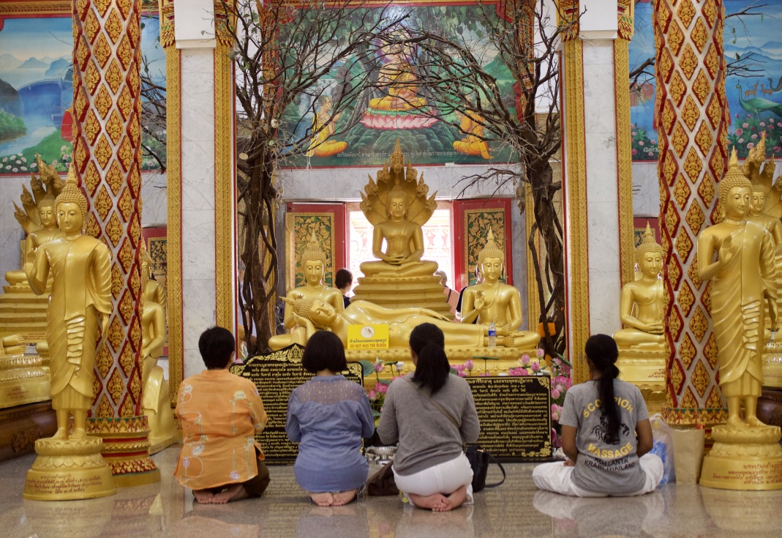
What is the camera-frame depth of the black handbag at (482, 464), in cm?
592.6
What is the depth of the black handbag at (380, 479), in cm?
591.0
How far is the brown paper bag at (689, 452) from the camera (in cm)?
618.8
